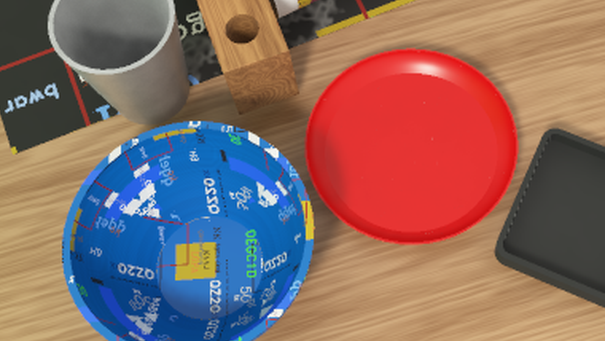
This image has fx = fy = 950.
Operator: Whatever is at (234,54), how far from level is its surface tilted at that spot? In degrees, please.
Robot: 0°.
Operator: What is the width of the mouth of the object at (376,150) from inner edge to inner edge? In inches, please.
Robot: 5 in.
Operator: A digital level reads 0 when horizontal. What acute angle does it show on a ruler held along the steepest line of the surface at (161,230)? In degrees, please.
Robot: 50°.
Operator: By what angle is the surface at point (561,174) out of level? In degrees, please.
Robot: 0°.
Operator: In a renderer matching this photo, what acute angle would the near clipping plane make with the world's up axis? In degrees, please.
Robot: 67°.
